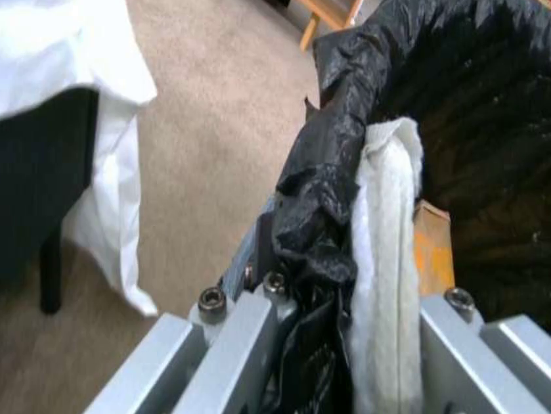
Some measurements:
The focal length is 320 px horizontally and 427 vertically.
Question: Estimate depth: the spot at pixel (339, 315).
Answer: 0.086 metres.

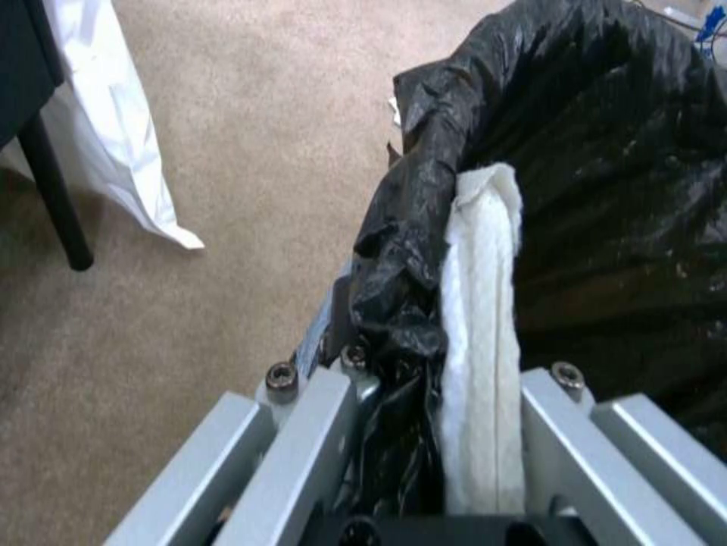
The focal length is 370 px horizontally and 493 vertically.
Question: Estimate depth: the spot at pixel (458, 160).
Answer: 0.118 metres.

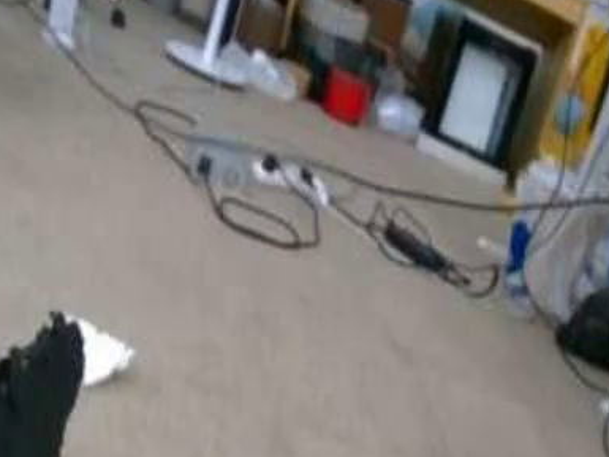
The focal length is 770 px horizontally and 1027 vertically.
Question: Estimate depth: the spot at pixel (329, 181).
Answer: 2.364 metres.

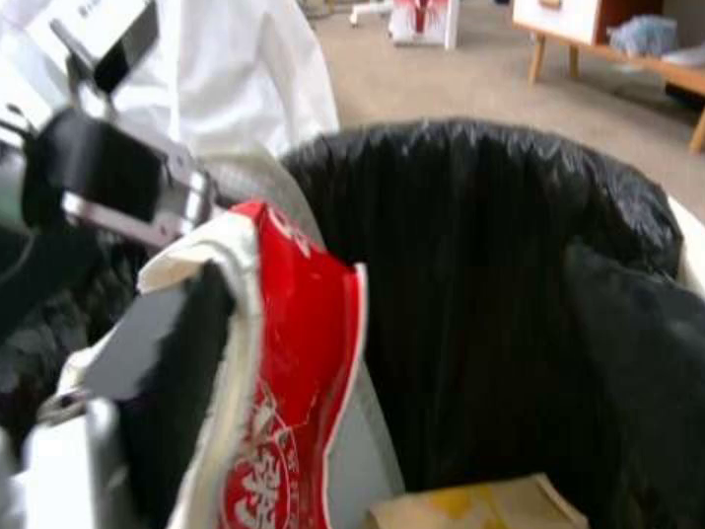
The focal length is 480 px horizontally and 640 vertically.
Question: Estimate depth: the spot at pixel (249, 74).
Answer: 0.453 metres.

